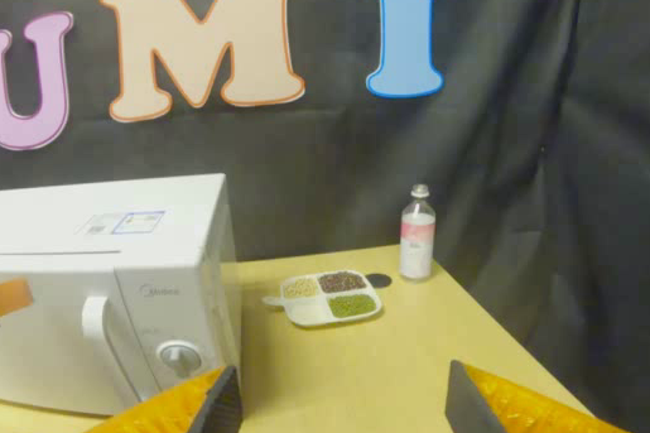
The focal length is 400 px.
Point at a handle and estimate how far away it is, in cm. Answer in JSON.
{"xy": [97, 303], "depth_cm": 30.8}
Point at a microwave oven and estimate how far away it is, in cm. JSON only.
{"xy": [119, 246], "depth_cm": 34.2}
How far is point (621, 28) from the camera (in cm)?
60.5
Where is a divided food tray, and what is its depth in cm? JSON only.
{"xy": [321, 297], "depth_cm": 66.1}
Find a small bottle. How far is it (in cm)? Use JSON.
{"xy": [417, 243], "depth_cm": 70.0}
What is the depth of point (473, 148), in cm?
82.3
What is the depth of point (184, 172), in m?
0.73
